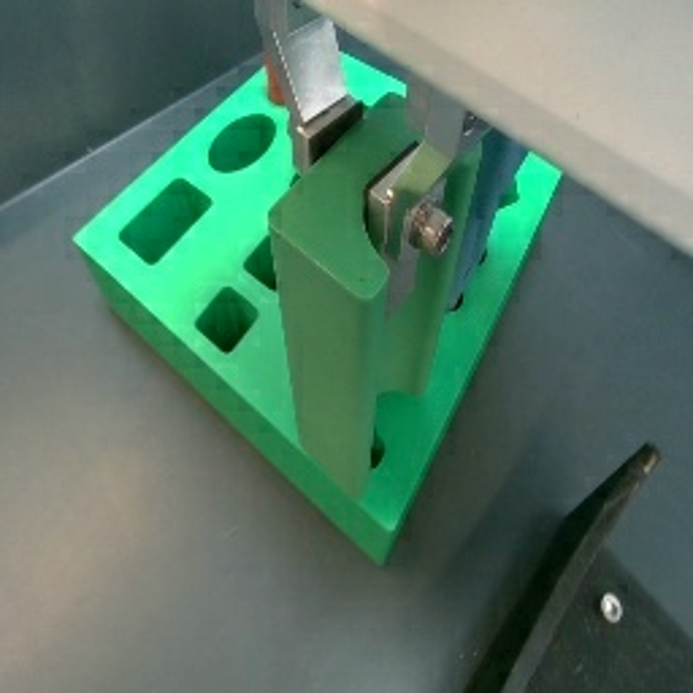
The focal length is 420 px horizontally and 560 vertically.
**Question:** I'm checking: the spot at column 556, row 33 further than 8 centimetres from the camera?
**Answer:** No

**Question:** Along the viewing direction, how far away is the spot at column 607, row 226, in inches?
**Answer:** It's about 13.1 inches away.

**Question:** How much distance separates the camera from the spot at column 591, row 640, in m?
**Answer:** About 0.203 metres.

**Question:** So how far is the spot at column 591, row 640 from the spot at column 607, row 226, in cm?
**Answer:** ~24.0 centimetres

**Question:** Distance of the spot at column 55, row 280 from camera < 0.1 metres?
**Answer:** No

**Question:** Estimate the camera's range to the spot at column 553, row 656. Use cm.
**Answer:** Roughly 20.0 centimetres from the viewpoint.

